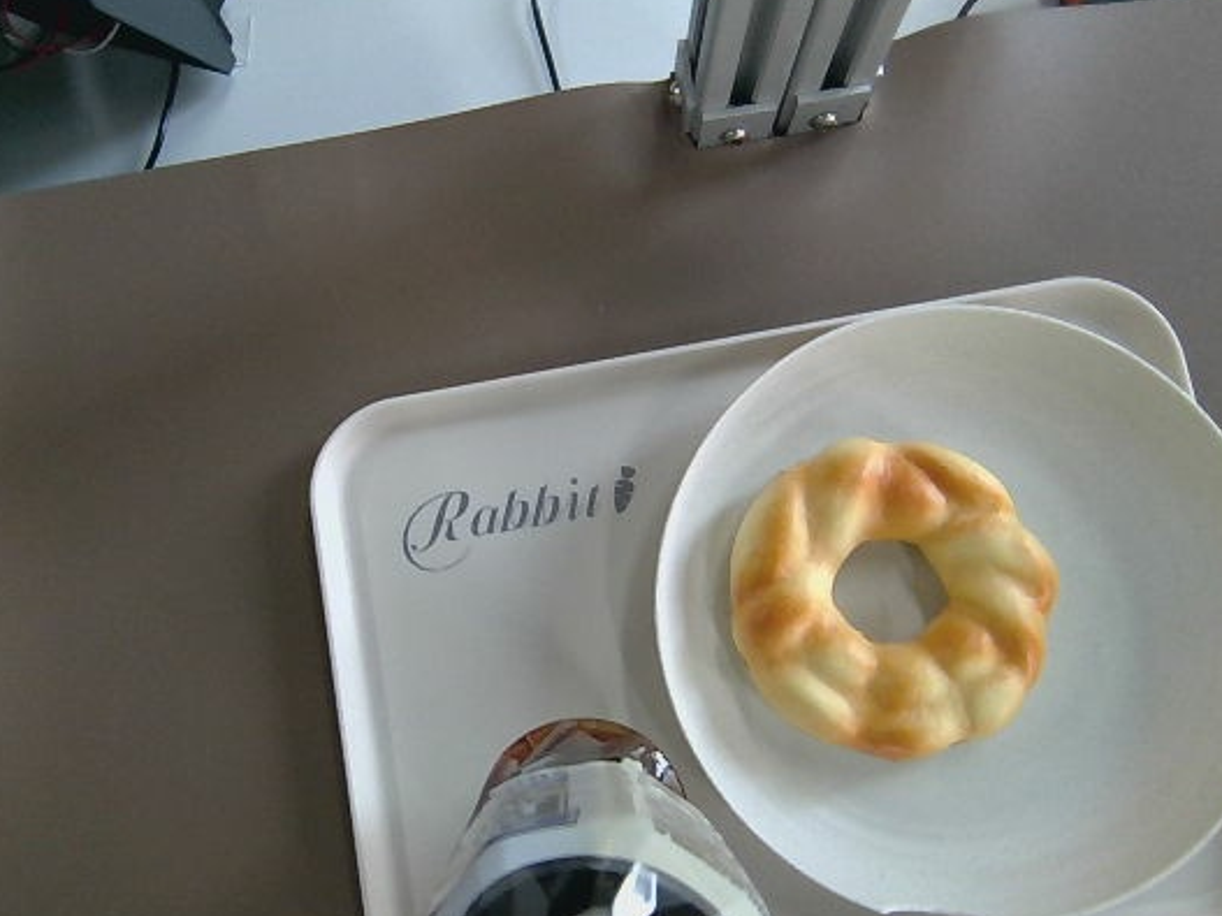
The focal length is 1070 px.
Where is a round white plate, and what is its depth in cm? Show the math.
Position in the image: (1030, 824)
Edge pixels: (950, 307), (950, 912)
Apparent size = 912 − 307 = 605 px
True size ≈ 20.0 cm
Depth = focal length × true size ÷ apparent size = 1070 × 20.0 ÷ 605 = 35.4 cm
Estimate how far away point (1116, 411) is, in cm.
36.2
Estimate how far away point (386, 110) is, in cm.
53.2
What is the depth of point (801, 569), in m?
0.356
